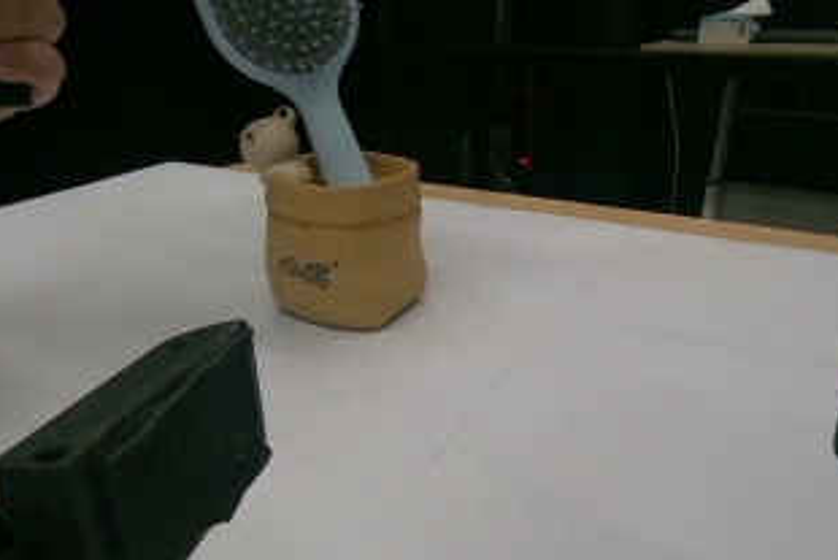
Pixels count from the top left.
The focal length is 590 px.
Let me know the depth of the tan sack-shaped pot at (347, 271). The camera is 28.6 cm from the tan sack-shaped pot at (347, 271).
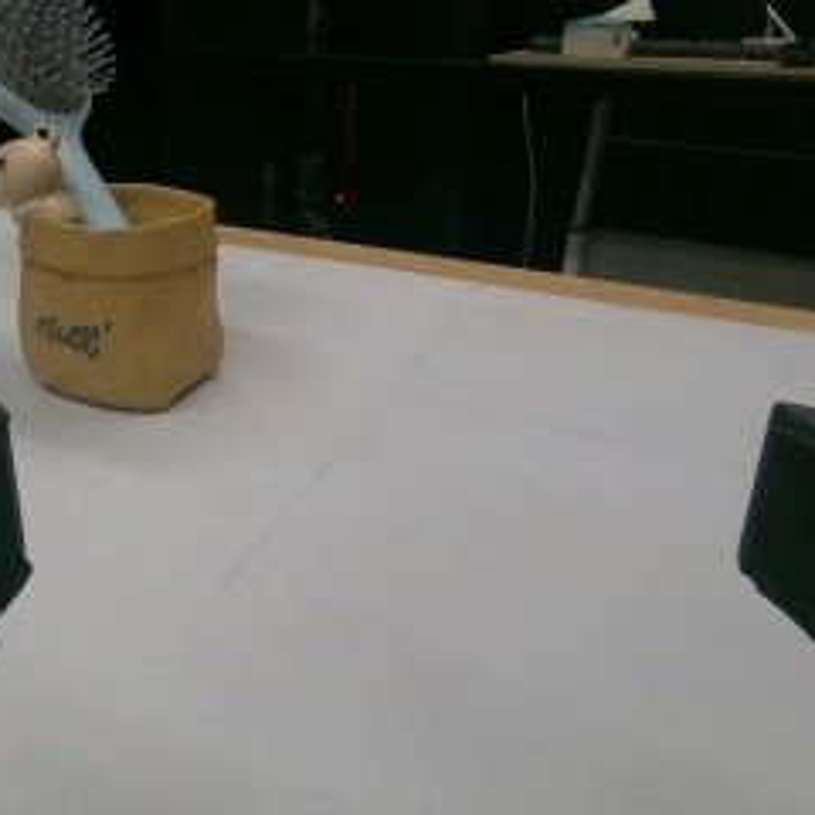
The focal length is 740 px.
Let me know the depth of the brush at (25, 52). The camera is 29.3 cm from the brush at (25, 52).
